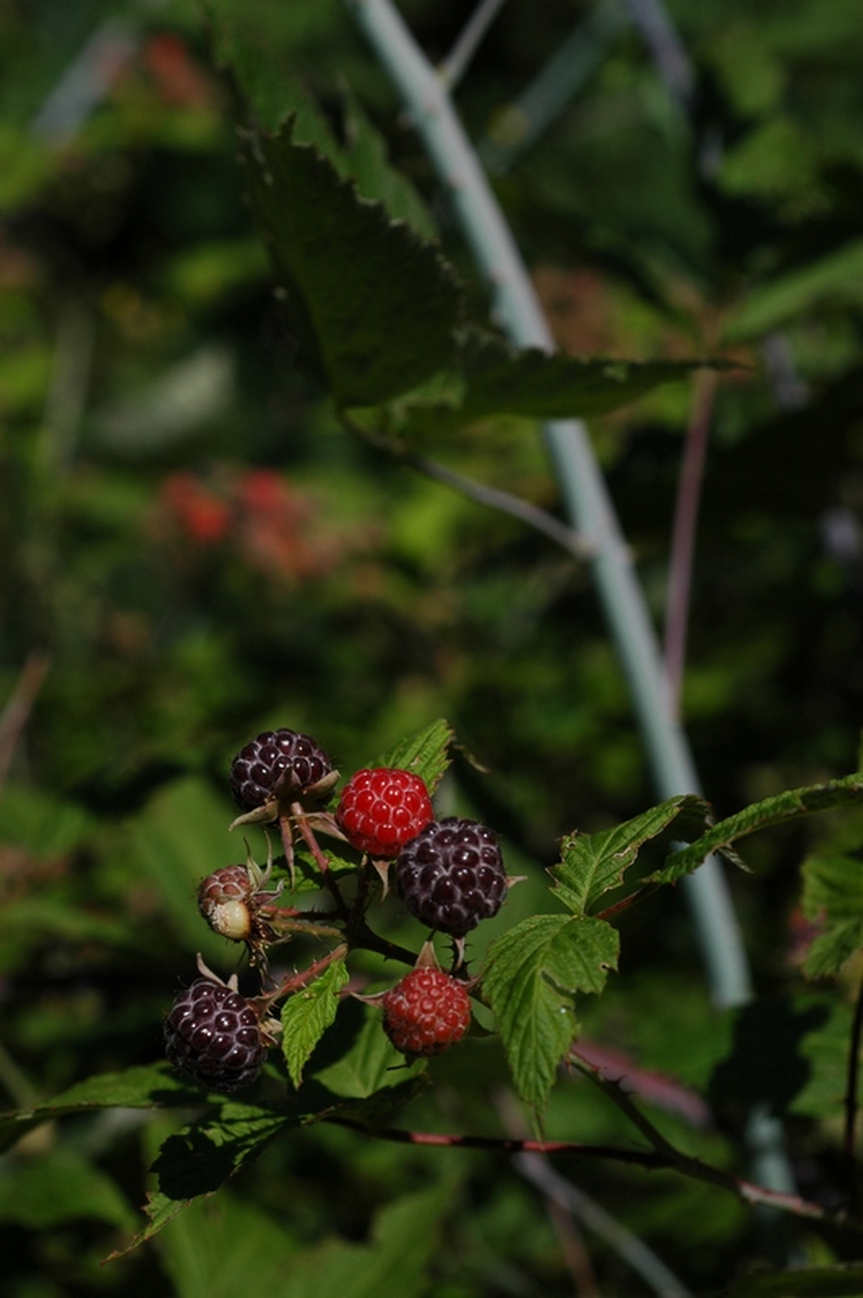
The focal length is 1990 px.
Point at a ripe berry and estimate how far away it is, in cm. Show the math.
Position in the image: (453, 875)
Opposite edges: (451, 816), (453, 936)
Span in the image = √((453 - 451)² + (936 - 816)²) = 120 px
True span ≈ 1.3 cm
Depth = focal length × true span / span in the image = 1990 × 1.3 / 120 = 21.6 cm
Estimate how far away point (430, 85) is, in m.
0.332
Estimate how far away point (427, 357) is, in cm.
29.5
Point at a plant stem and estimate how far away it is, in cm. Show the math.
Position in the image: (617, 1156)
Opposite edges: (334, 1117), (860, 1229)
Span in the image = √((860 - 334)² + (1229 - 1117)²) = 538 px
True span ≈ 6.5 cm
Depth = focal length × true span / span in the image = 1990 × 6.5 / 538 = 24.0 cm
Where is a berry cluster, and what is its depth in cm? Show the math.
Position in the image: (260, 917)
Opposite edges: (192, 1073), (429, 794)
Span in the image = √((429 - 192)² + (1073 - 794)²) = 366 px
True span ≈ 4.2 cm
Depth = focal length × true span / span in the image = 1990 × 4.2 / 366 = 22.8 cm
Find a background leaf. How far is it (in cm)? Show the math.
Position in the image: (540, 385)
Opposite edges: (404, 414), (709, 362)
Span in the image = √((709 - 404)² + (414 - 362)²) = 309 px
True span ≈ 4.5 cm
Depth = focal length × true span / span in the image = 1990 × 4.5 / 309 = 29.0 cm
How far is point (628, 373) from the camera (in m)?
0.286
